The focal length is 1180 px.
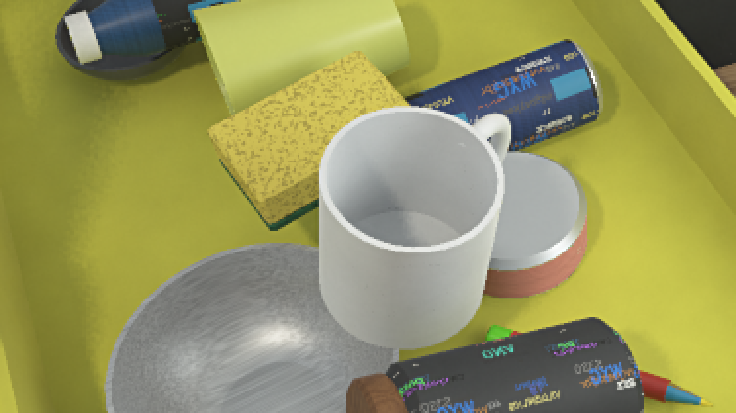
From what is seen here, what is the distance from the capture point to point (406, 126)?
570mm

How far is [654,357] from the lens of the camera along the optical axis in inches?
24.20

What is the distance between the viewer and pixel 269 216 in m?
0.633

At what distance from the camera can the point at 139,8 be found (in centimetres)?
74.8

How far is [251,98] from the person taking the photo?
702 mm

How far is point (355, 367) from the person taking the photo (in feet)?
2.061

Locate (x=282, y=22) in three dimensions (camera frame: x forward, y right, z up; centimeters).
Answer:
(70.6, -4.9, 10.8)

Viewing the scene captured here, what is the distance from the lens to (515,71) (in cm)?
69.0

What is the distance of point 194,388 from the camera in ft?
2.093
